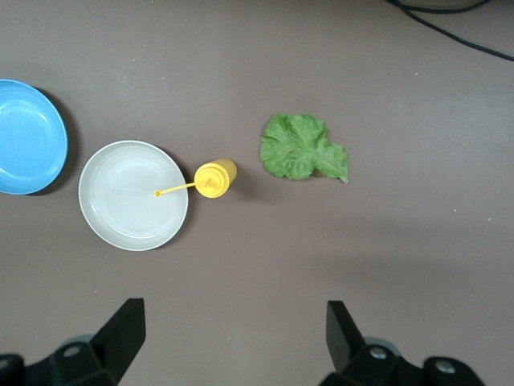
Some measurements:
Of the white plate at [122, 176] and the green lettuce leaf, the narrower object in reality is the green lettuce leaf.
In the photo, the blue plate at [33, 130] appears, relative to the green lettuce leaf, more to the left.
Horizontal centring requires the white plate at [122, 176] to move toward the right.
